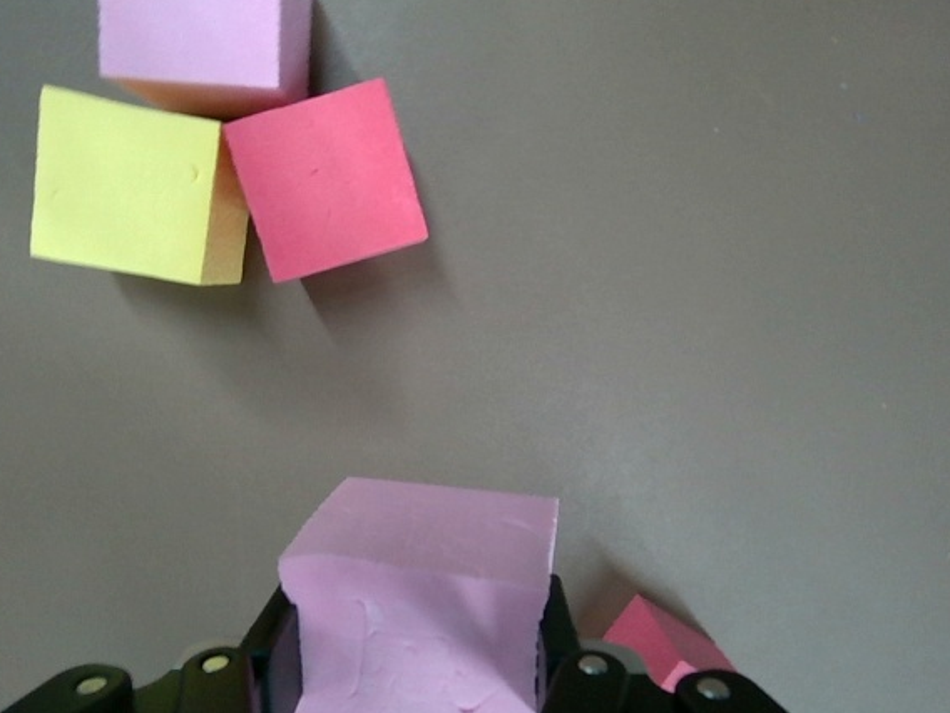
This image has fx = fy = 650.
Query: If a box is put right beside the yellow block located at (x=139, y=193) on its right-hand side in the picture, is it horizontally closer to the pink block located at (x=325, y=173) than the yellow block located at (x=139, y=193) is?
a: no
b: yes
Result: b: yes
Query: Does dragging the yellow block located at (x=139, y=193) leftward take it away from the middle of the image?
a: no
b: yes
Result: b: yes
